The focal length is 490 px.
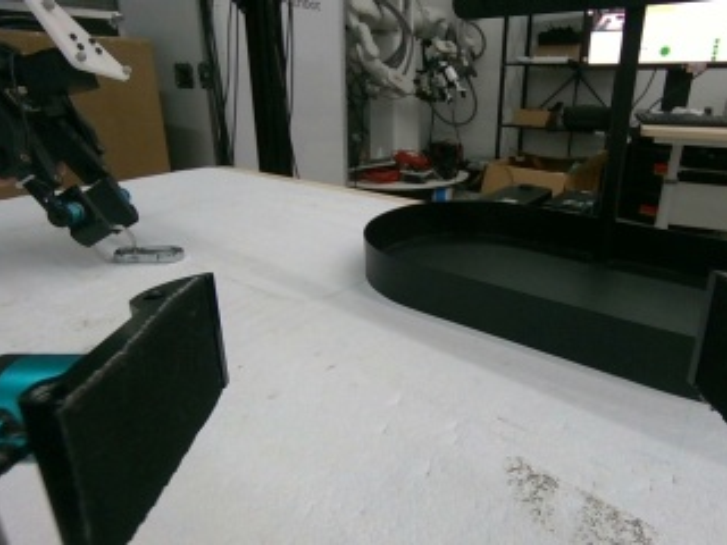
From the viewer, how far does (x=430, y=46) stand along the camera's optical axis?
307.8cm

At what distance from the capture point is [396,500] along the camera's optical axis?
0.166m

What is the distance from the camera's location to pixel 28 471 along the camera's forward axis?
189mm

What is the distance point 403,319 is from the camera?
0.936 ft

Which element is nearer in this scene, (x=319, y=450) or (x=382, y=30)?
(x=319, y=450)

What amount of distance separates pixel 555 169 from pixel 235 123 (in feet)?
5.933

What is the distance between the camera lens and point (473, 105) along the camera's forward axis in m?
3.590

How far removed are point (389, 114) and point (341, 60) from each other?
1.908 ft

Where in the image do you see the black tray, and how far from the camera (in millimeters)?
(557, 282), 324 millimeters

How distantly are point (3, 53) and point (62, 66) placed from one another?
0.046 metres

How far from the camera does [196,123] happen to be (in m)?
2.345

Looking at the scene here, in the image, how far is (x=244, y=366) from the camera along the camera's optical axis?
9.71 inches

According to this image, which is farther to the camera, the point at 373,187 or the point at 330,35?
the point at 373,187

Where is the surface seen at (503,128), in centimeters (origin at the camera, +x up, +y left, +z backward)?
(106.3, -103.3, -355.4)

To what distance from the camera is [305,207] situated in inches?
20.71

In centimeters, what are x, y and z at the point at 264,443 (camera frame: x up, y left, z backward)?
(-6.7, 3.8, -19.5)

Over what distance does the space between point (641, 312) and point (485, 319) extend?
0.102 m

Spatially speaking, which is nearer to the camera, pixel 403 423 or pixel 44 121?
pixel 403 423
